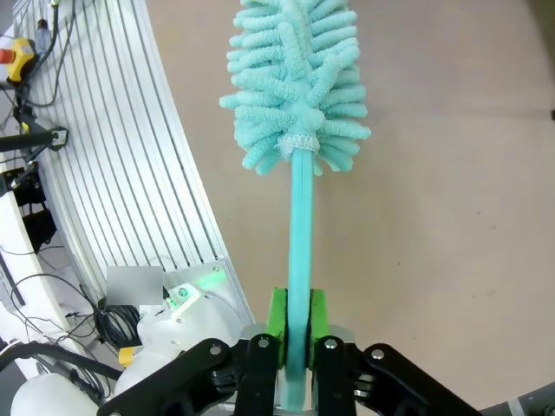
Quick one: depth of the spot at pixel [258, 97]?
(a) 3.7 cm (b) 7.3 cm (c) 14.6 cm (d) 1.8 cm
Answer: (c) 14.6 cm
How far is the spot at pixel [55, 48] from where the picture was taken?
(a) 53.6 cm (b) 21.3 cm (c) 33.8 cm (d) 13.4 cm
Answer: (a) 53.6 cm
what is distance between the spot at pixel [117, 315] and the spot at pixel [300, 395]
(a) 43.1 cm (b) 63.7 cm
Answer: (b) 63.7 cm
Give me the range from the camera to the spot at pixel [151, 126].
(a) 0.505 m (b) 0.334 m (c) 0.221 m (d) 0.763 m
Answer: (a) 0.505 m
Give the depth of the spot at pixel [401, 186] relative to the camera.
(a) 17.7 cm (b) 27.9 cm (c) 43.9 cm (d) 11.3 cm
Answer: (b) 27.9 cm
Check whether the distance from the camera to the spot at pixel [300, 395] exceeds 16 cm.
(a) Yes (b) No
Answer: (b) No
